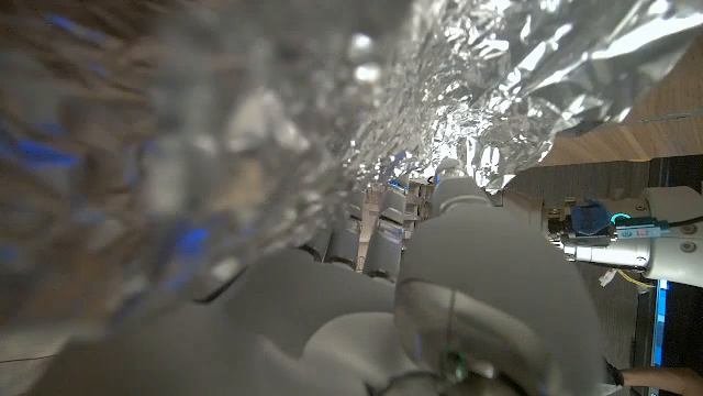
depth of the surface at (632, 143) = 43.6 centimetres
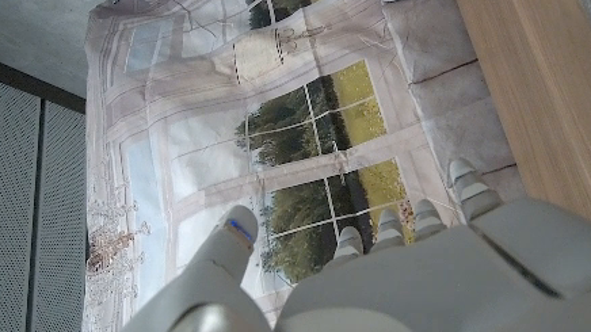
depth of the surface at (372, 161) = 50.6 centimetres
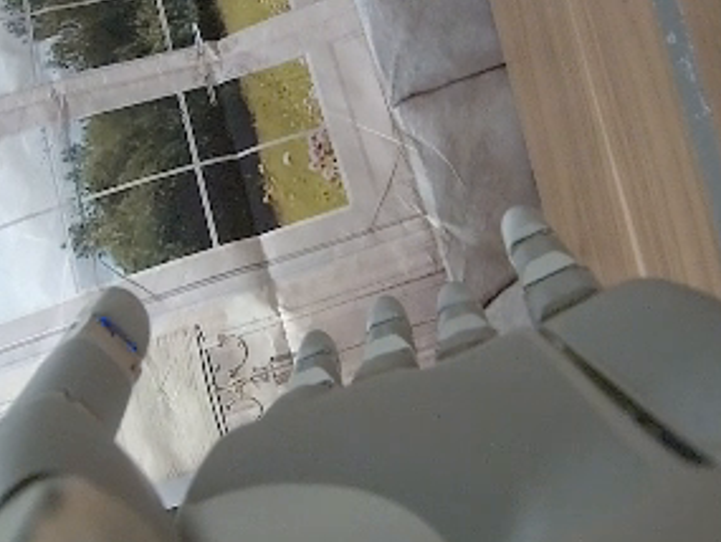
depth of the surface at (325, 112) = 51.8 centimetres
